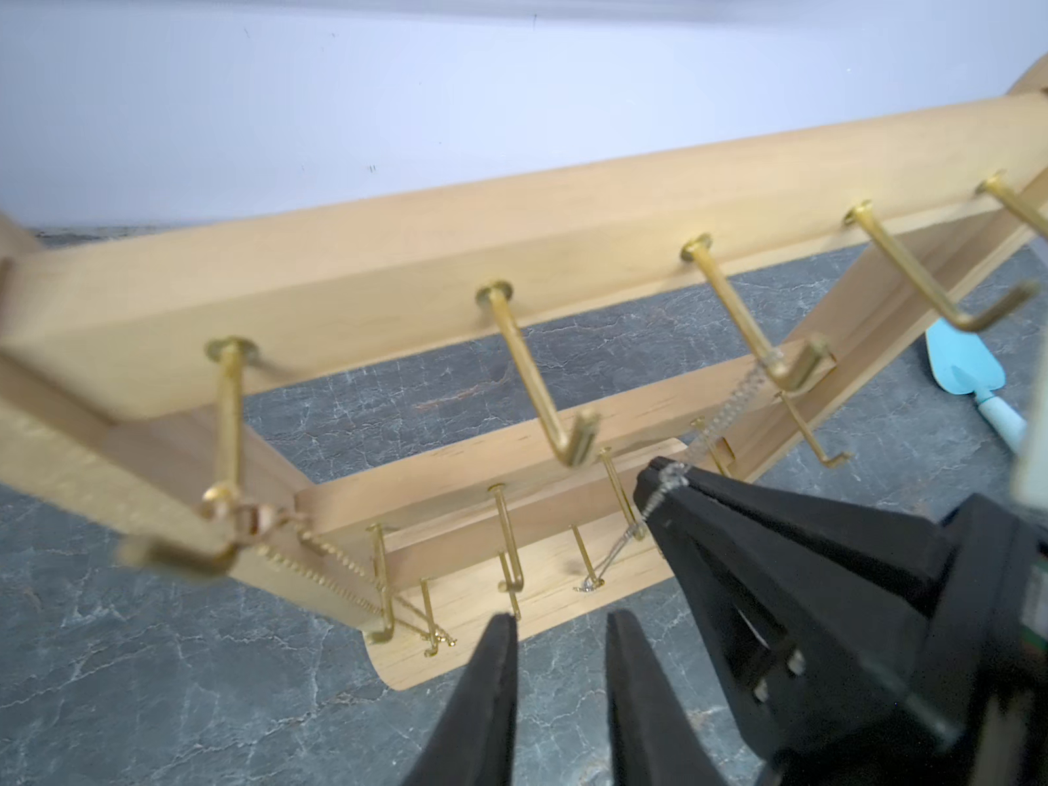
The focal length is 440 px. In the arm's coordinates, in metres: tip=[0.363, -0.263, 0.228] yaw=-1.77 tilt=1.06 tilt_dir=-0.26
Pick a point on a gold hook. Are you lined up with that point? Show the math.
Gold hook: at (859, 217)
Going straight down, the gripper lands at: (518, 677)
Error right in the image ≈ 0.059 m
Error up in the image ≈ 0.068 m
Image right, in the arm's axes = (cos(yaw), sin(yaw)) = (cos(-1.77), sin(-1.77)) = (-0.198, -0.980)
Image up, in the arm's axes = (-sin(yaw), cos(yaw)) = (0.980, -0.198)
Move = error right * image right + error up * image up = 0.059 * (-0.198, -0.980) + 0.068 * (0.980, -0.198) = (0.055, -0.071) m
New position = tip + move = (0.363, -0.263) + (0.055, -0.071) = (0.418, -0.334) m
Length of the move = sqrt(0.055^2 + (-0.071)^2) = 0.090 m
Lined up (within 0.02 m)? 0.090 >= 0.02, so no
